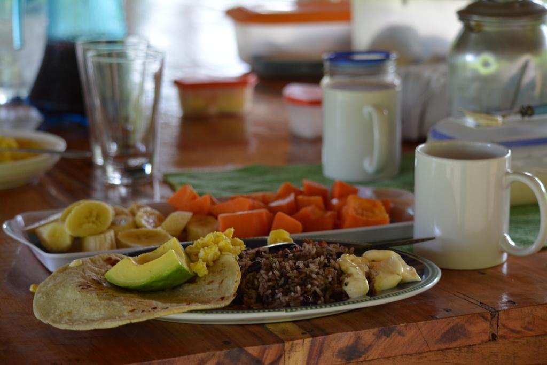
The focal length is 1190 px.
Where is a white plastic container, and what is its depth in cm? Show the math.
Position in the image: (292, 30)
Endpoints: (235, 35), (350, 26)
Span in pixels = √((350 − 235)² + (35 − 26)²) = 115 px
Physical span ≈ 16.2 cm
Depth = focal length × physical span / span in pixels = 1190 × 16.2 / 115 = 167.6 cm
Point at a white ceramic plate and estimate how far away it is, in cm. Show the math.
Position in the image: (315, 311)
Endpoints: (162, 319), (440, 276)
Span in pixels = √((440 − 162)² + (319 − 276)²) = 281 px
Physical span ≈ 20.2 cm
Depth = focal length × physical span / span in pixels = 1190 × 20.2 / 281 = 85.5 cm
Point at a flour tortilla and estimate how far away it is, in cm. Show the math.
Position in the image: (122, 304)
Endpoints: (33, 302), (238, 284)
Span in pixels = √((238 − 33)² + (302 − 284)²) = 206 px
Physical span ≈ 14.7 cm
Depth = focal length × physical span / span in pixels = 1190 × 14.7 / 206 = 84.9 cm
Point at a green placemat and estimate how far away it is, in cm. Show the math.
Position in the image: (312, 173)
Endpoints: (164, 176), (537, 214)
Span in pixels = √((537 − 164)² + (214 − 176)²) = 375 px
Physical span ≈ 37.7 cm
Depth = focal length × physical span / span in pixels = 1190 × 37.7 / 375 = 119.6 cm
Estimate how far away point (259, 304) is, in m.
0.861
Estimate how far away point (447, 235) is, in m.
0.943
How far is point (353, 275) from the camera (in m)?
0.871
